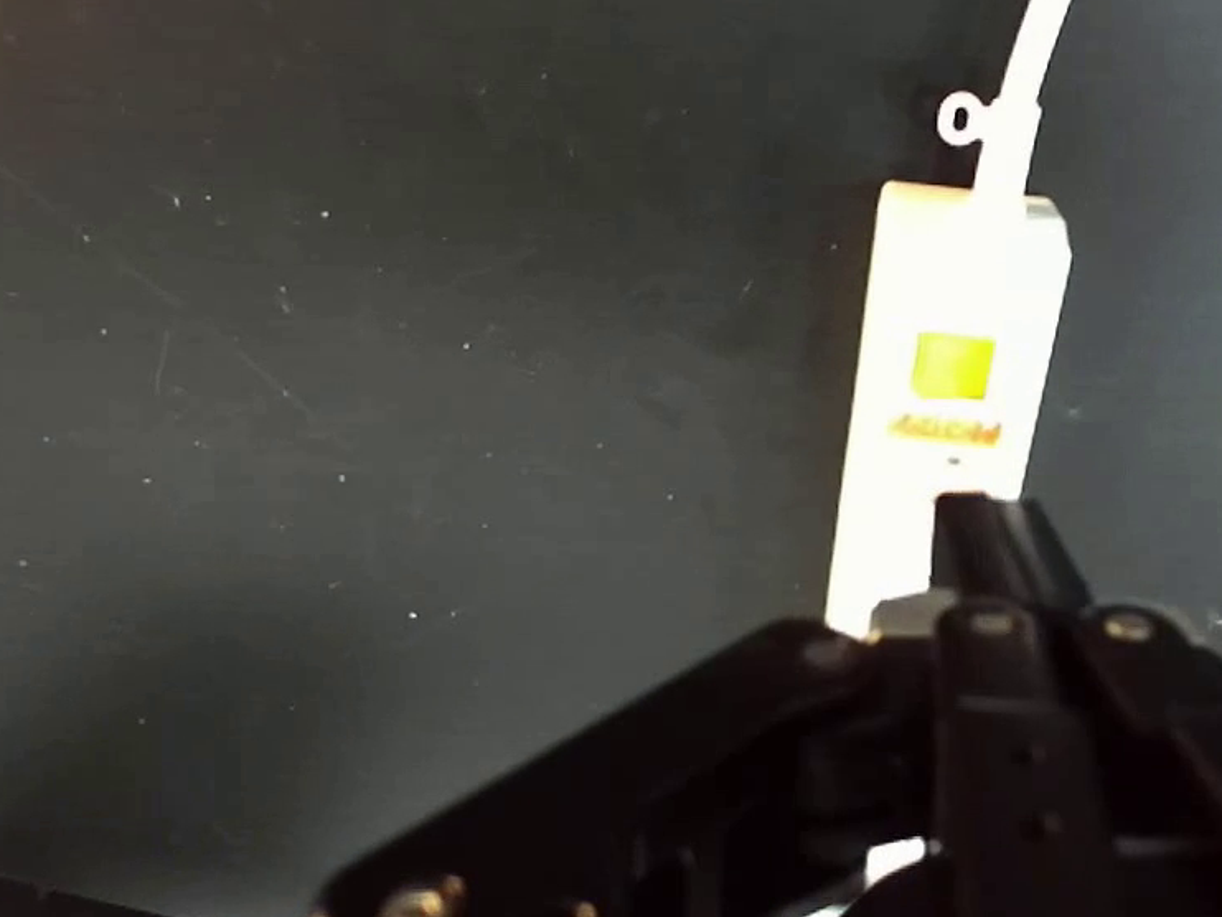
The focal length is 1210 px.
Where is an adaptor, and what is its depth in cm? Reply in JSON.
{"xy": [893, 502], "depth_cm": 35.6}
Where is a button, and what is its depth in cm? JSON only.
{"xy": [955, 368], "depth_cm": 33.3}
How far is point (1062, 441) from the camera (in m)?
0.38
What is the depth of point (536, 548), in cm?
41.8
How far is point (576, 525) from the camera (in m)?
0.41
